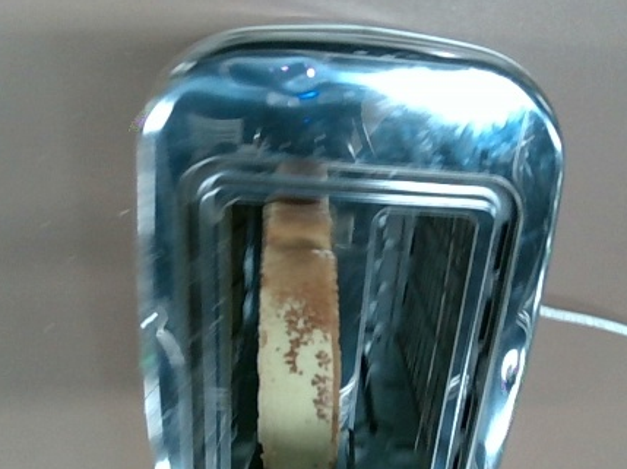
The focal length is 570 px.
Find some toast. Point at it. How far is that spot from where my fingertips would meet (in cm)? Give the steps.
Where the fingertips would meet: at (303, 459), depth: about 16.4 cm
Toast: at (297, 383), depth: about 13.2 cm
Forward = object depth - fingertip depth = 13.2 - 16.4 = -3.2 cm
Right of the fingertips: about 0.1 cm
Down from the fingertips: about -3.0 cm
Total distance = sqrt(forward^2 + right^2 + down^2) = sqrt((-3.2)^2 + 0.1^2 + (-3.0)^2) = 4.4 cm
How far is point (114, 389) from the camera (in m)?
0.435
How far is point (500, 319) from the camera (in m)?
0.216
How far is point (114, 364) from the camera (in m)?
0.426
